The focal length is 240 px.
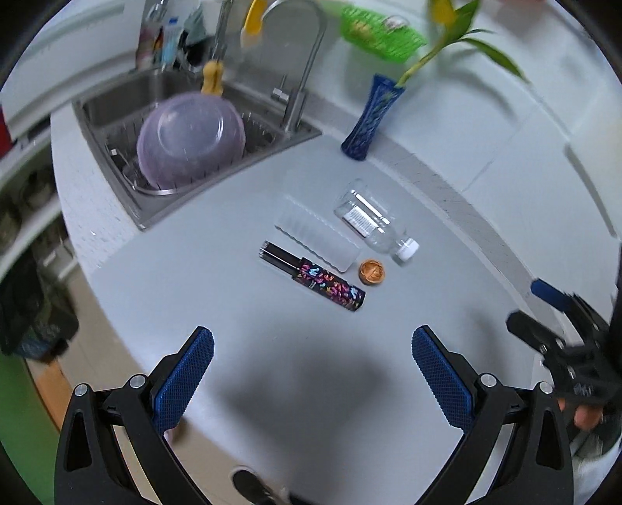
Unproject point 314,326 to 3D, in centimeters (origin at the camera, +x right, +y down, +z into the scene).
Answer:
(0.1, 6.7, 24.7)

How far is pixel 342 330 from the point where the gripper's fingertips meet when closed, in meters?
0.13

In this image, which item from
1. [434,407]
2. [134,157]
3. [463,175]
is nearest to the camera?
[434,407]

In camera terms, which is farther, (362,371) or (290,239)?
(290,239)

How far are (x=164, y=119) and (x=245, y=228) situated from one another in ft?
0.77

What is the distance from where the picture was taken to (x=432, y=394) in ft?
0.80

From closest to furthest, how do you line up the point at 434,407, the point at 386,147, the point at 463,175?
the point at 434,407
the point at 463,175
the point at 386,147

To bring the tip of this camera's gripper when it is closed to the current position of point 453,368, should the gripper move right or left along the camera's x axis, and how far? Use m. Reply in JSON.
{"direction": "right", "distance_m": 0.052}

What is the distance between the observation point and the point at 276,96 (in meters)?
0.39

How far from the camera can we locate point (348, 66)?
367mm

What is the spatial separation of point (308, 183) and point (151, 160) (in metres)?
0.27

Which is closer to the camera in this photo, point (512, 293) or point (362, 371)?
point (362, 371)

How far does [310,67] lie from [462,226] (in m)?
0.44

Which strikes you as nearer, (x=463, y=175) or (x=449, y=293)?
(x=449, y=293)

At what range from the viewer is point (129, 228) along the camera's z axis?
23.0cm

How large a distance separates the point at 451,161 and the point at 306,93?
308 millimetres

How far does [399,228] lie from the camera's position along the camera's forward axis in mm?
370

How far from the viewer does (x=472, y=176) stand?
14.61 inches

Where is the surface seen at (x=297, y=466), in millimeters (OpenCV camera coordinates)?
(-16, 194, 167)

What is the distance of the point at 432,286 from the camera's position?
1.087 ft

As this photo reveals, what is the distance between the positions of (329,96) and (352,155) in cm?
16.8

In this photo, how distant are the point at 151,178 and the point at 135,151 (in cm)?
9.0

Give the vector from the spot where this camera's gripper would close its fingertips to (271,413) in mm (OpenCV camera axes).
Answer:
(-39, 106, 59)

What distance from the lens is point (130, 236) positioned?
226 mm

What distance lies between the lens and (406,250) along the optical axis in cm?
29.6

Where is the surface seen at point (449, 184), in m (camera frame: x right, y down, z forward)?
(0.273, -0.159, 0.406)

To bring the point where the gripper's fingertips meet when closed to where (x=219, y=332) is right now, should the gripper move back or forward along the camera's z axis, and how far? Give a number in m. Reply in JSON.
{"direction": "forward", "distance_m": 0.083}
